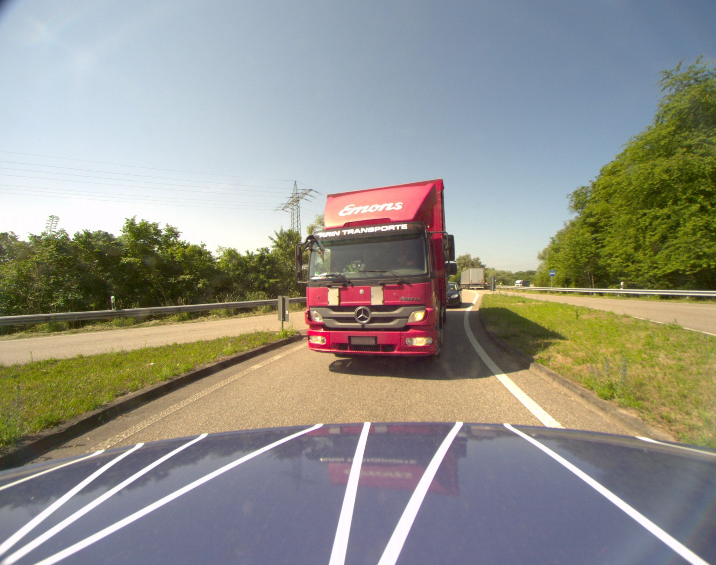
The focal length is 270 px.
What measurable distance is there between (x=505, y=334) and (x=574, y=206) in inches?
1995

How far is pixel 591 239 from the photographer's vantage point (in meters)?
30.3

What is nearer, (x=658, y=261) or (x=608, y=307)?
(x=608, y=307)

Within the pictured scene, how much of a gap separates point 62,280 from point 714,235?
43958 millimetres

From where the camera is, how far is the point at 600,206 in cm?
2874

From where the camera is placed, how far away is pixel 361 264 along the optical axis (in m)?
5.77

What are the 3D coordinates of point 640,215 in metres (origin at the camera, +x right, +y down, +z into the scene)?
(24.67, -5.85, 22.87)

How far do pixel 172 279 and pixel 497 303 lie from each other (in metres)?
21.0

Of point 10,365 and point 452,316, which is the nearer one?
point 10,365

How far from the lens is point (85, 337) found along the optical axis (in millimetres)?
10341

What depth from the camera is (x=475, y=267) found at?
47323mm

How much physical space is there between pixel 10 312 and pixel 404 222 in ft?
78.6

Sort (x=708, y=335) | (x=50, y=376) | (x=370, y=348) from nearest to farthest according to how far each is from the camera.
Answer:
1. (x=370, y=348)
2. (x=50, y=376)
3. (x=708, y=335)

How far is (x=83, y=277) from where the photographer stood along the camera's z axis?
16.8 metres

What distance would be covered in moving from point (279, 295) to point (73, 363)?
18.1 m

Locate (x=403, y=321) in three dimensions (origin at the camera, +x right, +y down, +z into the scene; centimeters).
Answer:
(69, 59, 402)

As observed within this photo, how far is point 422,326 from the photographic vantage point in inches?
157

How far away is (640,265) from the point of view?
862 inches

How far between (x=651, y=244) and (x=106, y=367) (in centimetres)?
3533

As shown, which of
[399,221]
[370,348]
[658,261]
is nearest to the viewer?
[370,348]

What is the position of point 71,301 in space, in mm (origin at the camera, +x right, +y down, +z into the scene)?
(-15454, 1036, 15318)

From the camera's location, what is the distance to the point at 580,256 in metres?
29.7

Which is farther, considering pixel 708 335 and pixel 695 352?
pixel 708 335
